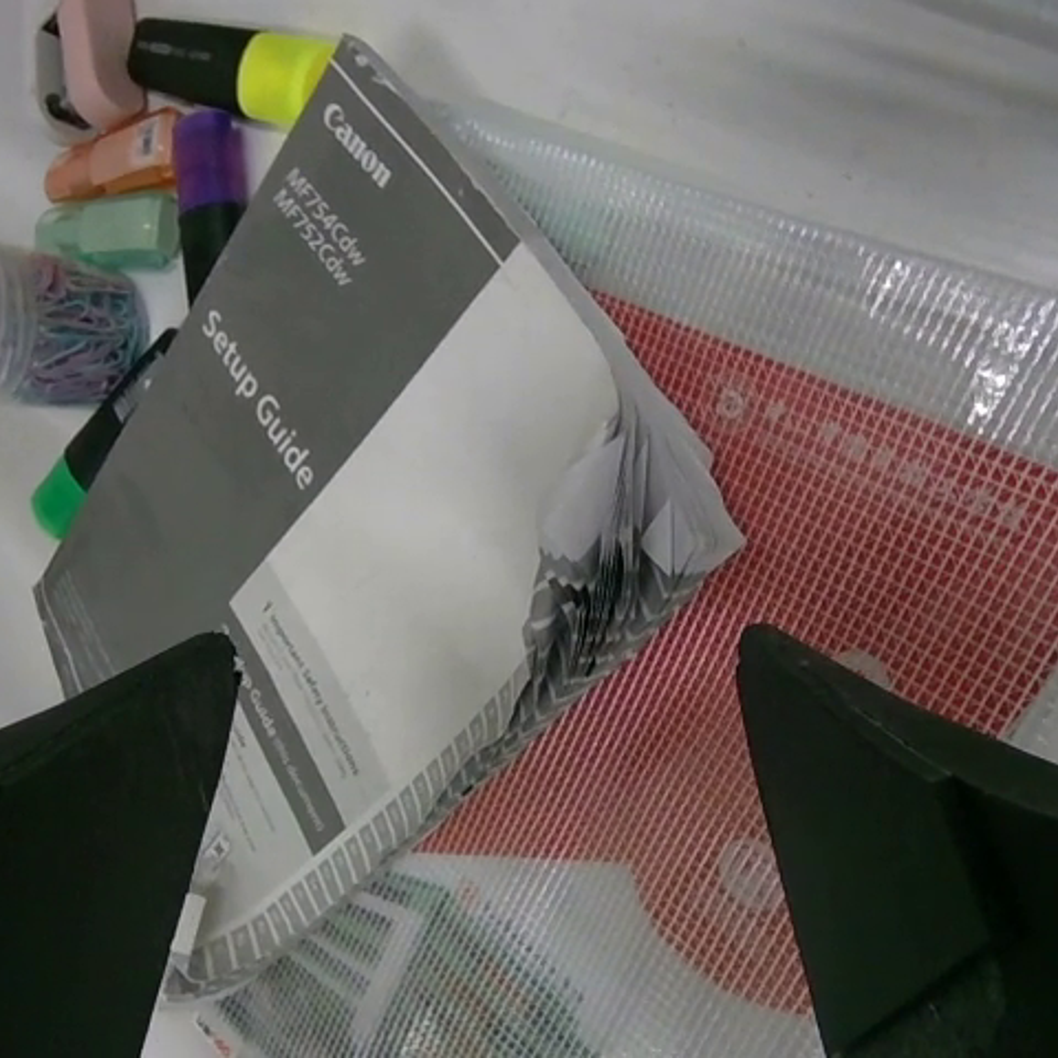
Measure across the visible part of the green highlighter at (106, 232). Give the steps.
Real span ≈ 2.5 cm
Endpoints: (106, 199), (106, 267)
Span in pixels = 267 − 199 = 68 px
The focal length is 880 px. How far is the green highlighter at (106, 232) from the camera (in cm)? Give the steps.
Distance from the camera = focal length × real span / span in pixels = 880 × 2.5 / 68 = 32.4 cm
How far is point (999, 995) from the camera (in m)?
0.070
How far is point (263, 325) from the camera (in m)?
0.266
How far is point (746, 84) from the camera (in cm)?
20.9
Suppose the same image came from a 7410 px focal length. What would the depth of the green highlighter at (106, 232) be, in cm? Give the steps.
Distance from the camera = focal length × real span / span in pixels = 7410 × 2.5 / 68 = 272.4 cm
